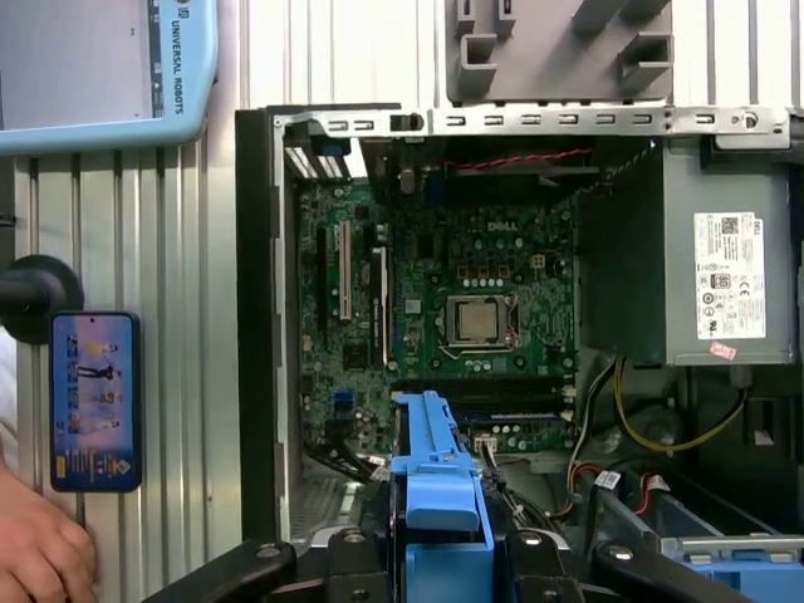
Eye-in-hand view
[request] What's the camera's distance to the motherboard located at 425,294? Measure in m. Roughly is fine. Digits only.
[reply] 0.44
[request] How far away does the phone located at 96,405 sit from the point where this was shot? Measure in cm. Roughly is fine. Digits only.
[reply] 45
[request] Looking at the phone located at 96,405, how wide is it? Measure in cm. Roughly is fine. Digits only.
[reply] 8
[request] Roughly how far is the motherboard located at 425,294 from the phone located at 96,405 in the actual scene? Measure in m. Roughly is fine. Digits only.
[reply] 0.32
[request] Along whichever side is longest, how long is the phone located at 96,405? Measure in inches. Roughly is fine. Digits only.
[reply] 6
